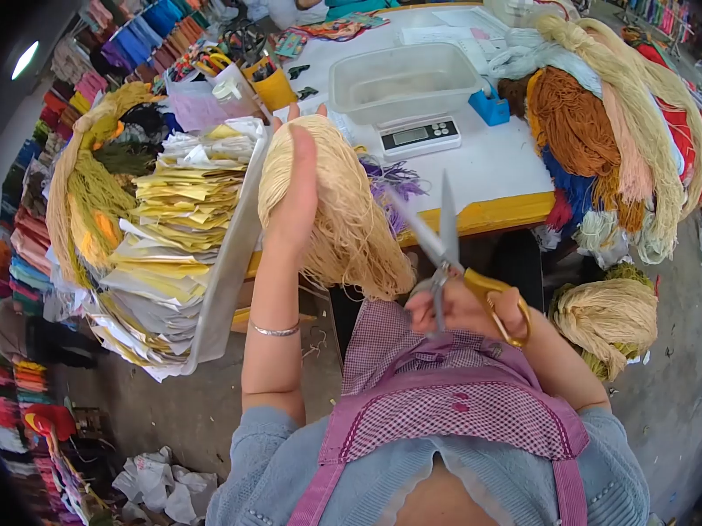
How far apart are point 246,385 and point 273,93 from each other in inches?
24.04

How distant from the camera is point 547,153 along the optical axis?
36.0cm

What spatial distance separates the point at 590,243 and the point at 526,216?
16.8 centimetres

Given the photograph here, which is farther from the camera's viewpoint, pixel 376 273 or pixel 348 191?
pixel 376 273

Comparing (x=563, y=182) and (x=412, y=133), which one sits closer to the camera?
(x=563, y=182)

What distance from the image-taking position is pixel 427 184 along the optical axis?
0.45 meters

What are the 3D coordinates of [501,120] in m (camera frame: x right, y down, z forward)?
(0.298, -0.290, 0.429)

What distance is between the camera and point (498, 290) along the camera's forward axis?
0.24 metres

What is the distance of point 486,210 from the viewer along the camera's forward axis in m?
0.40

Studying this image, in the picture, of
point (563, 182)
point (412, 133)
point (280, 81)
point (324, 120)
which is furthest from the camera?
point (280, 81)

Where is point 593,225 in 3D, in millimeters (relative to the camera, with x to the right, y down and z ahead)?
(432, -69, 341)

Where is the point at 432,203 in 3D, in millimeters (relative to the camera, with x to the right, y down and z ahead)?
(137, -101, 438)

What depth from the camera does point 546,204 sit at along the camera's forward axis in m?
0.38

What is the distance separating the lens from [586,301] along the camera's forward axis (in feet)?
1.81

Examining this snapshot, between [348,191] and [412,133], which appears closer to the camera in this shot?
[348,191]

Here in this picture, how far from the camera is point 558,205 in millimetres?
362

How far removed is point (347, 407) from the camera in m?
0.28

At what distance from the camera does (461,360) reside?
417 millimetres

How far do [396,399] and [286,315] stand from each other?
0.506 ft

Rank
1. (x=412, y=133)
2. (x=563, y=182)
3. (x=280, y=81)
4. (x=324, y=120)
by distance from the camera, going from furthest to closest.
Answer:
1. (x=280, y=81)
2. (x=412, y=133)
3. (x=563, y=182)
4. (x=324, y=120)

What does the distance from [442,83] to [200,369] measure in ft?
4.88

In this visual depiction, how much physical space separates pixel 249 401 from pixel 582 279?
45.52 inches

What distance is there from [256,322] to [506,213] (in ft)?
1.33
